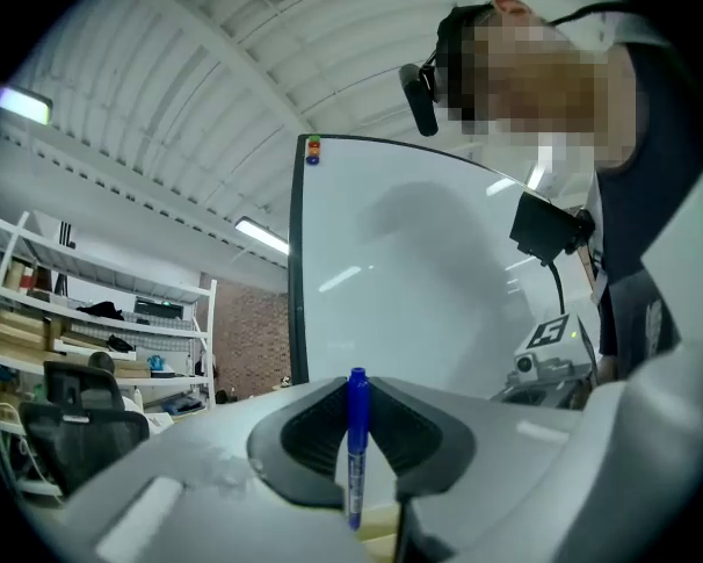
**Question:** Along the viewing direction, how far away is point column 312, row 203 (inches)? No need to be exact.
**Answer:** about 11 inches

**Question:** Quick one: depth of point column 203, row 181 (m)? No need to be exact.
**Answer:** about 1.31 meters

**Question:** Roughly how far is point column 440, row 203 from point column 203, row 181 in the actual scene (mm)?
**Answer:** about 2106 millimeters

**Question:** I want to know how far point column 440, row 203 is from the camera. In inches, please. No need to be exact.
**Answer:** about 13 inches

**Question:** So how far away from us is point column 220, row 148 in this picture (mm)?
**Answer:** about 1084 millimeters

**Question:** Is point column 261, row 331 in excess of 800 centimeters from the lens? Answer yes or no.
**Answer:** no

